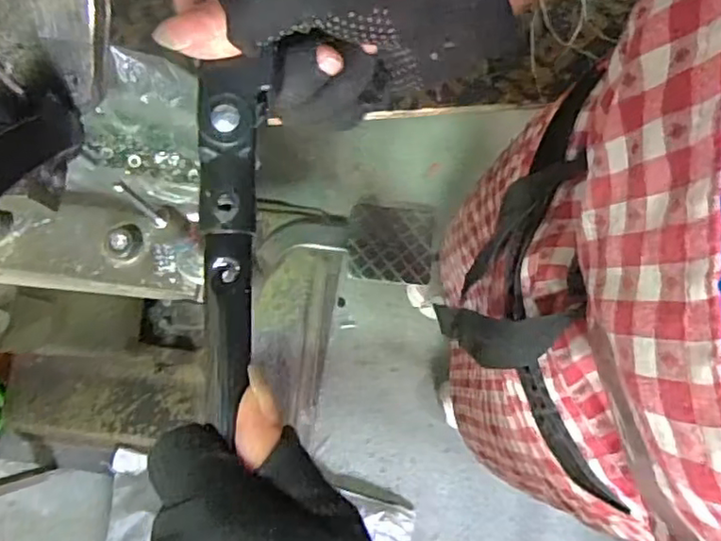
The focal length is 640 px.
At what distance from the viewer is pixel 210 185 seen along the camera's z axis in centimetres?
22.4

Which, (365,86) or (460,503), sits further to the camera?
(460,503)

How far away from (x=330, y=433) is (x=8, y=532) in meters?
0.60

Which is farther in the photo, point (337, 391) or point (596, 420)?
point (337, 391)

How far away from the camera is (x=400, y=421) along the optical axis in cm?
119.9

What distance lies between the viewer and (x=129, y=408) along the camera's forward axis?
1.09m

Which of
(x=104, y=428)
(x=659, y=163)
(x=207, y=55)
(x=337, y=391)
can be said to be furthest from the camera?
(x=337, y=391)

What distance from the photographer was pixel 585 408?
1.116 ft

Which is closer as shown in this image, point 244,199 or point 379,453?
point 244,199

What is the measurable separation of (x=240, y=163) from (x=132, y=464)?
1.03m

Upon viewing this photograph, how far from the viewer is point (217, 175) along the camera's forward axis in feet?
0.73

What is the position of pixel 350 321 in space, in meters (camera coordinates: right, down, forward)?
(-0.019, 0.098, 1.234)

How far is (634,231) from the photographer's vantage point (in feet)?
0.62

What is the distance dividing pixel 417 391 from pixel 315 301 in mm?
258

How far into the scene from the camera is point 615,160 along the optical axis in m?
0.20

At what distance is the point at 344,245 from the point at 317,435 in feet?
1.22

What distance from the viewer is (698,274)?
0.15 metres

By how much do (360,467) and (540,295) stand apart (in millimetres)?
905

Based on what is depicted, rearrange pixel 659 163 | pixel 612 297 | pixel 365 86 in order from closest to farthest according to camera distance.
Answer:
pixel 659 163 → pixel 612 297 → pixel 365 86

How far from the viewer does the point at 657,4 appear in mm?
177

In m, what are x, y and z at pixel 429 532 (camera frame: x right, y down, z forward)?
(0.123, 0.463, 1.143)

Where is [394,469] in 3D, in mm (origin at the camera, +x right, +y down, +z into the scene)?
(62, 362, 1176)

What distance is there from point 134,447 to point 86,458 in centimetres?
11.5
